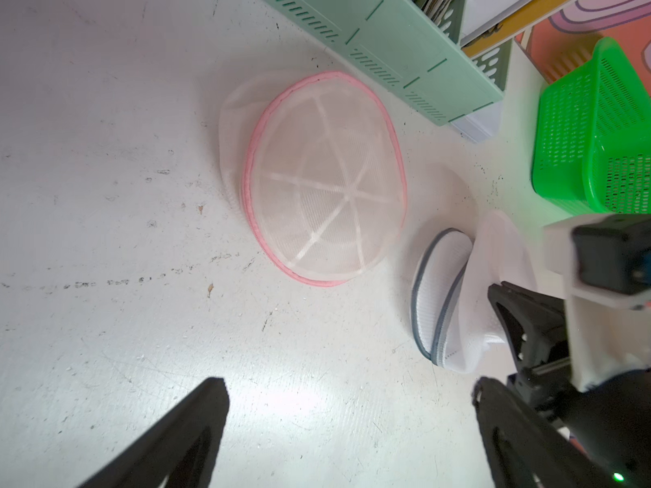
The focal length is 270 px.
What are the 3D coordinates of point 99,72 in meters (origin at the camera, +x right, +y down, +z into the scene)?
(-0.155, -0.111, 0.202)

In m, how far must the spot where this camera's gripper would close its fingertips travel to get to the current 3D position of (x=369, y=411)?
0.26

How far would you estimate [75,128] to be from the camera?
0.20 meters

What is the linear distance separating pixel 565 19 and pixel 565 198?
0.28 m

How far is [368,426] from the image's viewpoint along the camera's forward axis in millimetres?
311

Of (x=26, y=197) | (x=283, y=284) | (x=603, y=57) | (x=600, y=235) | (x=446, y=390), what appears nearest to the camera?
(x=600, y=235)

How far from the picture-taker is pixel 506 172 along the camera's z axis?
1.396 feet

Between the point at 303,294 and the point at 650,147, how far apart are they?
81.9 centimetres

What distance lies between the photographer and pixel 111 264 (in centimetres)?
20.8

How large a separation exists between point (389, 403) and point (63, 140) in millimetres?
373

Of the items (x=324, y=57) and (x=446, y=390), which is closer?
(x=324, y=57)

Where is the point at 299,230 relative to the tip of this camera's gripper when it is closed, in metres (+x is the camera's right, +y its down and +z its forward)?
(-0.028, -0.059, 0.117)

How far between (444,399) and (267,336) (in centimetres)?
27.3

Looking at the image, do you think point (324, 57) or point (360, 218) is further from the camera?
point (324, 57)

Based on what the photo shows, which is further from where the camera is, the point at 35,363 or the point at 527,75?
the point at 527,75

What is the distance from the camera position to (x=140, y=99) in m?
0.21

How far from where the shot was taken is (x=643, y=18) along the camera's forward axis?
37.8cm

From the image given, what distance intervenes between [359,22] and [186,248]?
9.16 inches

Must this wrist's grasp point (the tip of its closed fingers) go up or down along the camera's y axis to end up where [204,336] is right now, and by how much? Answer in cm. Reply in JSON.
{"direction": "down", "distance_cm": 2.2}

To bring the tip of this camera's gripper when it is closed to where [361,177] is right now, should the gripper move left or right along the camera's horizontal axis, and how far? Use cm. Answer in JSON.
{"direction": "right", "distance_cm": 2.2}

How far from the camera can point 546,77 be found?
49.8cm

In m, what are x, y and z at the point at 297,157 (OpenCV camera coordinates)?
(-0.020, -0.060, 0.202)

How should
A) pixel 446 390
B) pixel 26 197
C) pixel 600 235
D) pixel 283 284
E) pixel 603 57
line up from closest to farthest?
pixel 600 235 < pixel 26 197 < pixel 283 284 < pixel 446 390 < pixel 603 57

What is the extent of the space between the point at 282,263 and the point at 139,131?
138 millimetres

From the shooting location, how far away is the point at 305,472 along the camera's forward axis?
0.912ft

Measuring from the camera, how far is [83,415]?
20.4cm

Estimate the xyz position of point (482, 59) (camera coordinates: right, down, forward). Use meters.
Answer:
(0.187, -0.206, 0.305)
